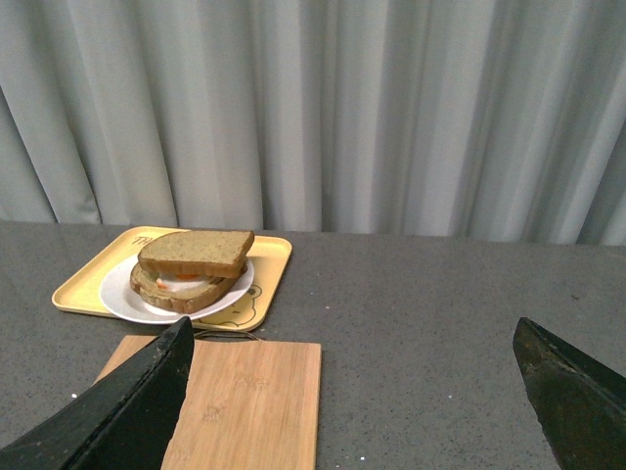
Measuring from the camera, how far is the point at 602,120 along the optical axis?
23.66 inches

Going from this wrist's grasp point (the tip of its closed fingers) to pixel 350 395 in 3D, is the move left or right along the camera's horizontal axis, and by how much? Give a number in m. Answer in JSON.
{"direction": "right", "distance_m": 0.031}

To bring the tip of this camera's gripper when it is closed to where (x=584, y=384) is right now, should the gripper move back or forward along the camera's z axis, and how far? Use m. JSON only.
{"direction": "back", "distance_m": 0.025}

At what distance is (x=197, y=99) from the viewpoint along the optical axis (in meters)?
0.61

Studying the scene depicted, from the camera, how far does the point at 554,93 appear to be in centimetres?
58.5

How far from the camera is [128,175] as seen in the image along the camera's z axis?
26.61 inches

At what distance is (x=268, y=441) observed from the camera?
1.154 feet

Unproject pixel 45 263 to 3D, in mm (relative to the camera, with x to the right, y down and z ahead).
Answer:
(-443, 40, 638)

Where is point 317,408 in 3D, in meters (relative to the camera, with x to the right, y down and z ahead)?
(0.004, 0.167, 0.383)

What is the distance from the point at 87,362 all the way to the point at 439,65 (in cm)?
63.5

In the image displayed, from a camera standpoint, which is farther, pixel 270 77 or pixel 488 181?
pixel 488 181

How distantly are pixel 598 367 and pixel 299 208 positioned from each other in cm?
64.6

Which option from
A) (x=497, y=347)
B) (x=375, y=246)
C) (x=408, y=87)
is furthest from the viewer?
(x=375, y=246)

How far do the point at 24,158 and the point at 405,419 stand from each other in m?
0.75

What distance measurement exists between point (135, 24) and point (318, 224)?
1.412 ft

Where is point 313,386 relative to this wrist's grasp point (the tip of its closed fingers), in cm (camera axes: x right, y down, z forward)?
(-0.8, 13.0, 30.5)

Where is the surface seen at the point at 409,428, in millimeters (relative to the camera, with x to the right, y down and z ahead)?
(94, 185, 380)

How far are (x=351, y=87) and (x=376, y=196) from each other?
0.19m

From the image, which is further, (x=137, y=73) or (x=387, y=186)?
(x=387, y=186)

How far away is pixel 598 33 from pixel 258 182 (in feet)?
1.86

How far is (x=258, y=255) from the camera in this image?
0.66 meters

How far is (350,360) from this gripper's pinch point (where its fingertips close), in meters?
0.37

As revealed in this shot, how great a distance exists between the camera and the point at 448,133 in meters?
0.63

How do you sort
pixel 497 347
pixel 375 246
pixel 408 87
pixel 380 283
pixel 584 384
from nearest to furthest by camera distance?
1. pixel 584 384
2. pixel 497 347
3. pixel 380 283
4. pixel 408 87
5. pixel 375 246

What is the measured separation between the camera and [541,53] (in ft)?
1.88

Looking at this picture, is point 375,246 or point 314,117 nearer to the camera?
point 314,117

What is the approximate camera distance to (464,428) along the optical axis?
37.9 cm
